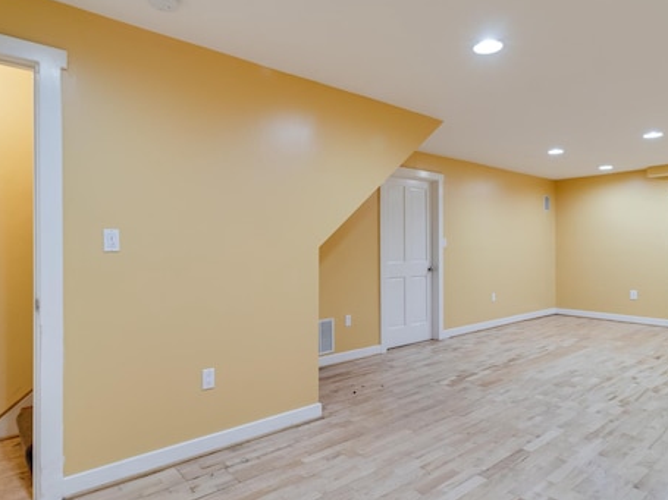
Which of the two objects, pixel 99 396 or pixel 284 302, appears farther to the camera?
pixel 284 302

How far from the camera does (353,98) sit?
10.5 feet

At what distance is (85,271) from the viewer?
7.25 feet

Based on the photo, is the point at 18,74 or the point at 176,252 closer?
the point at 176,252

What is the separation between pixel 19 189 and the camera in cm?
298

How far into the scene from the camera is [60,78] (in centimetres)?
215

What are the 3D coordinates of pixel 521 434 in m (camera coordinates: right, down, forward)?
(1.26, 1.23, 2.64)

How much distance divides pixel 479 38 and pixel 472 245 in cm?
375

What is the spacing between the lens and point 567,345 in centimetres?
489

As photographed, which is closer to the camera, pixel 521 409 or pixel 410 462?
pixel 410 462

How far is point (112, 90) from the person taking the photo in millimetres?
2281

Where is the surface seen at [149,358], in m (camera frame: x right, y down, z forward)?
(-1.01, 0.60, 2.38)

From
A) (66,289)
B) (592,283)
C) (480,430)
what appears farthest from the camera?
(592,283)

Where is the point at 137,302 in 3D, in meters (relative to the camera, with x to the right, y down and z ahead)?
(-1.05, 0.29, 2.35)

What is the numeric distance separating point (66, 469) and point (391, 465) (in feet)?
5.43

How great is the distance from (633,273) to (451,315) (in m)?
3.21

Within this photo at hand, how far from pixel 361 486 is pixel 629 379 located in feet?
9.79

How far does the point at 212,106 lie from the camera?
2.57 m

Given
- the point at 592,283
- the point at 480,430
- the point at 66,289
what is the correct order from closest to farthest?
the point at 66,289 → the point at 480,430 → the point at 592,283

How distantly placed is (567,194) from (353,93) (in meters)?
5.46

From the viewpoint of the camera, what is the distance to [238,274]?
8.79 ft

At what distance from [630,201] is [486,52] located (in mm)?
5246

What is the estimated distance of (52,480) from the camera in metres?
2.11
